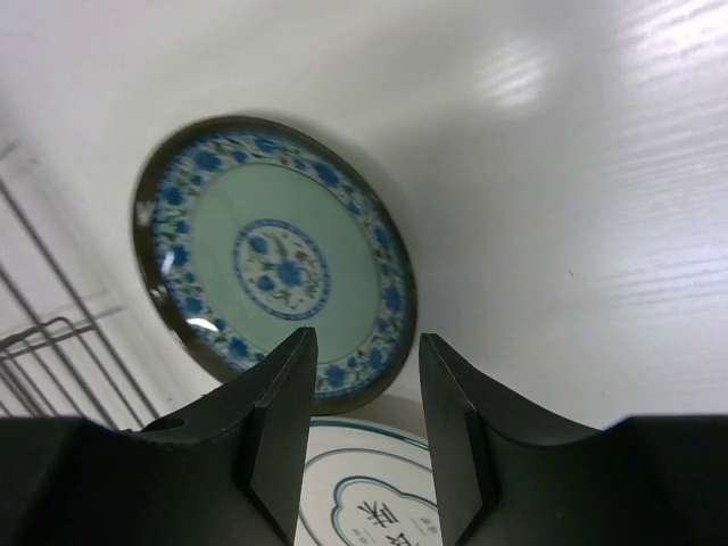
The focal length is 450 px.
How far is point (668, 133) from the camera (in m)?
0.137
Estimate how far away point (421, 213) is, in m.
0.178
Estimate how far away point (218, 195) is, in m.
0.210
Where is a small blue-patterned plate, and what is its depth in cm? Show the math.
Position in the image: (264, 239)
Edge pixels: (173, 137), (378, 393)
Span in pixels = √((378 - 173)² + (393 - 137)²) = 328 px
True span ≈ 14.5 cm
Depth = focal length · true span / span in pixels = 450 · 14.5 / 328 = 19.9 cm
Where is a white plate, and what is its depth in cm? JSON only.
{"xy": [367, 491], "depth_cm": 26.2}
